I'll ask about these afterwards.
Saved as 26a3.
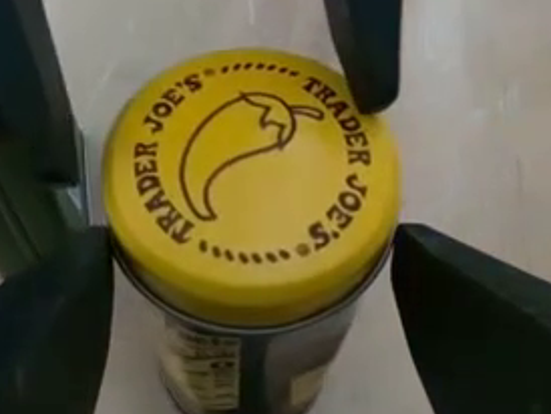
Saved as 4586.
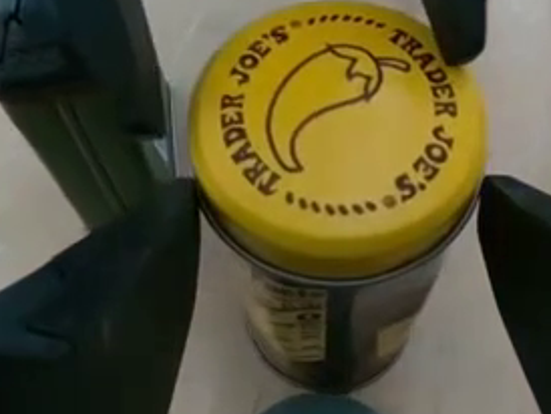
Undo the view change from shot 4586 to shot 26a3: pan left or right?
left

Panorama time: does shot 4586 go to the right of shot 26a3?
no

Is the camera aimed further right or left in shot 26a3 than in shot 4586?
right

